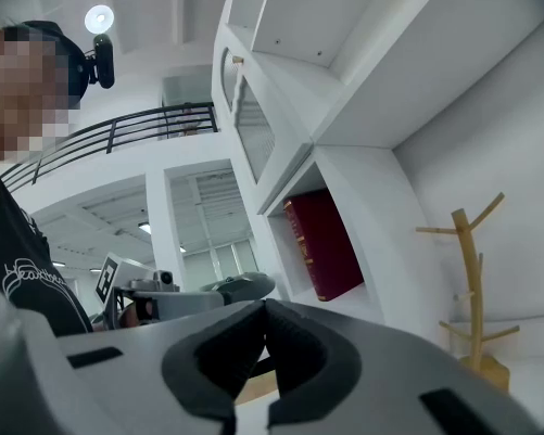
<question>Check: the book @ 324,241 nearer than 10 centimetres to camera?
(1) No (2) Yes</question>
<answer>1</answer>
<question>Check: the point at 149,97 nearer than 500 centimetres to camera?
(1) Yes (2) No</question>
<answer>1</answer>
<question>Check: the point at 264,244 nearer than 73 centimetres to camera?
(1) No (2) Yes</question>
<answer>1</answer>
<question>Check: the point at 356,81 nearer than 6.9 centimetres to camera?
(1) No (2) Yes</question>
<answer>1</answer>
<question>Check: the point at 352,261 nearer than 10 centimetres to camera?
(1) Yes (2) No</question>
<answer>2</answer>
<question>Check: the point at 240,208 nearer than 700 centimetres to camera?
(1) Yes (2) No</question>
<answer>1</answer>
